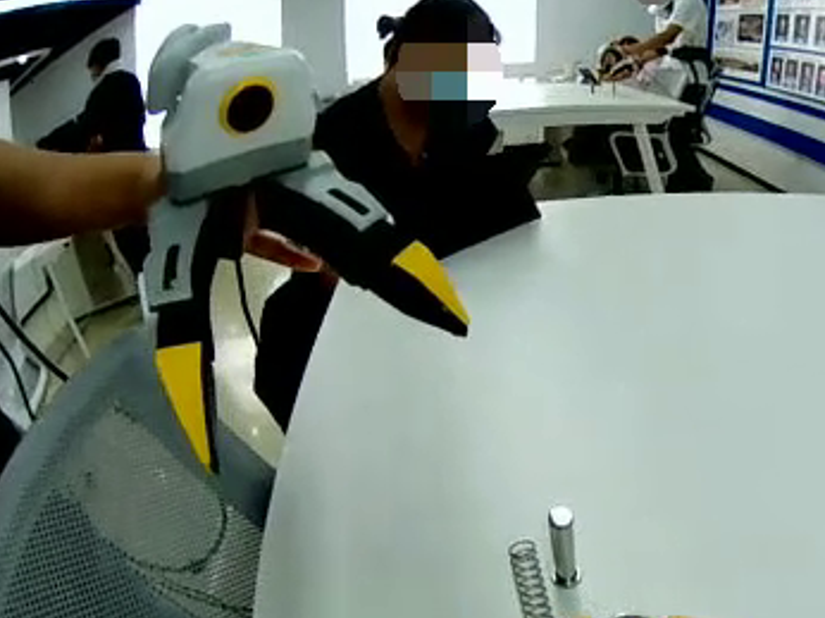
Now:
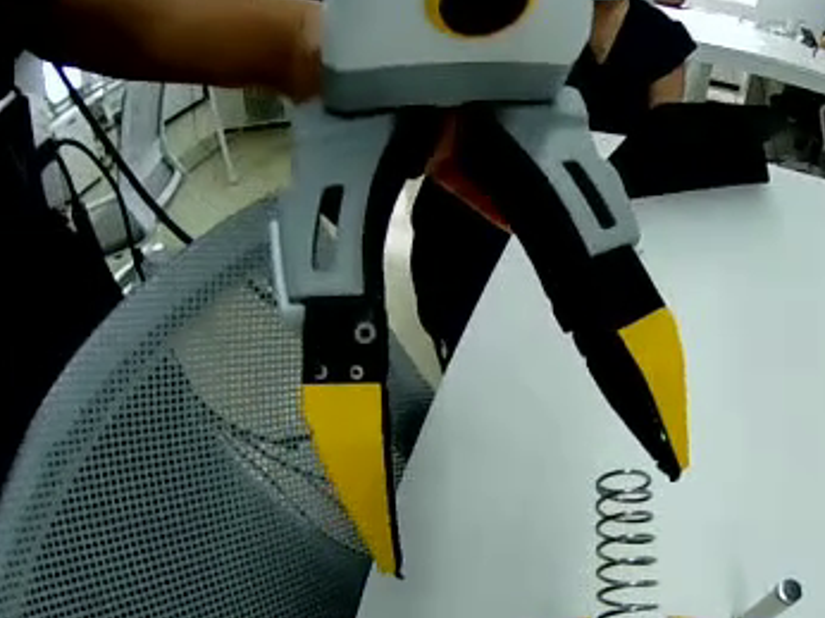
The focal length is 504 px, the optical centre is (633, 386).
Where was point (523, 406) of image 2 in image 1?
[352, 455]
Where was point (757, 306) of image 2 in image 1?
[540, 317]
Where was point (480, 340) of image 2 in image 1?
[311, 416]
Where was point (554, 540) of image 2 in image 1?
[395, 547]
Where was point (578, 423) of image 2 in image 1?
[398, 453]
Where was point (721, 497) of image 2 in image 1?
[529, 472]
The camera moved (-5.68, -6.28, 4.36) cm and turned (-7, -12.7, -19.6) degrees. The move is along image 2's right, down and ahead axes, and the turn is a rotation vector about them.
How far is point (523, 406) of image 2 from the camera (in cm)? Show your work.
Same point in image 1: (352, 455)
Lens distortion: too large to triangulate
Estimated depth ≈ 31.7 cm
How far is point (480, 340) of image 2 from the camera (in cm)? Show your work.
Same point in image 1: (311, 416)
Lens distortion: too large to triangulate
Estimated depth ≈ 35.2 cm
